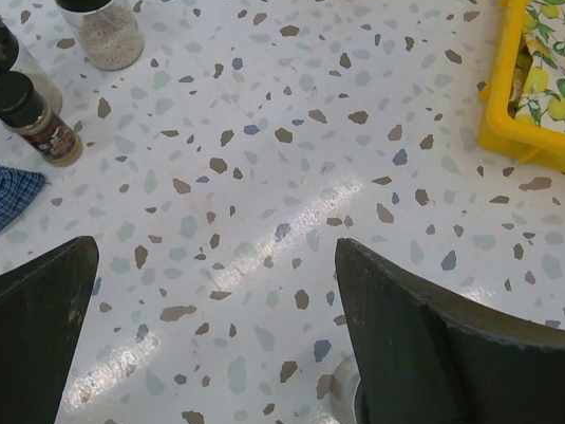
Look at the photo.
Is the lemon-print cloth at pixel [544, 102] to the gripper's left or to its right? right
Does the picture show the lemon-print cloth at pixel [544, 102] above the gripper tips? yes
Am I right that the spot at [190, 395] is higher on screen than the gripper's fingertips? no
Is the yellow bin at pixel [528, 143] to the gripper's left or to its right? right
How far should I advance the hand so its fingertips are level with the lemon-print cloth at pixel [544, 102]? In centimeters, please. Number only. 20.4
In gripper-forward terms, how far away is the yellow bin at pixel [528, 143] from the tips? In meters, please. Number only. 0.162
